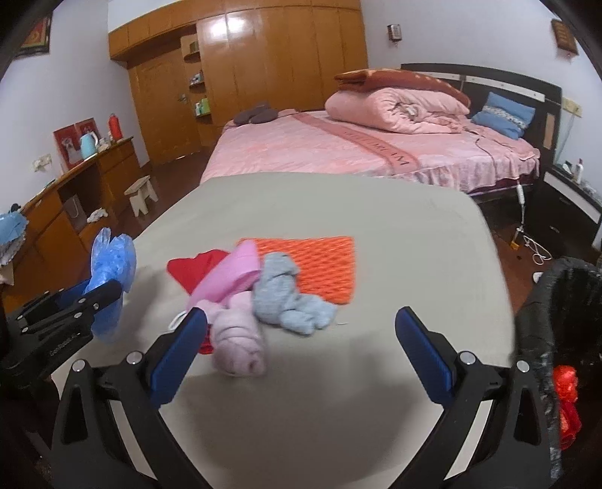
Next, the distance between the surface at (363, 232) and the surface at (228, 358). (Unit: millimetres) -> Somewhere around 208 millimetres.
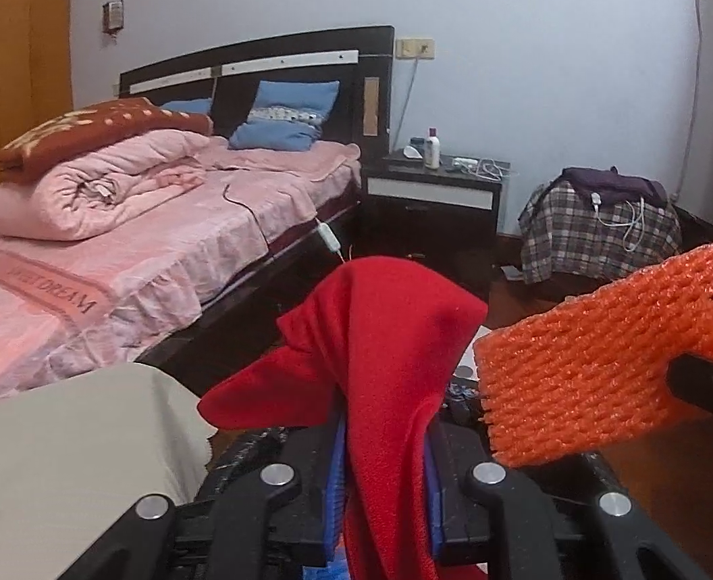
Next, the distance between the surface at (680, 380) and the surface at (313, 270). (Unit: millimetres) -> Somewhere around 1339 millimetres.
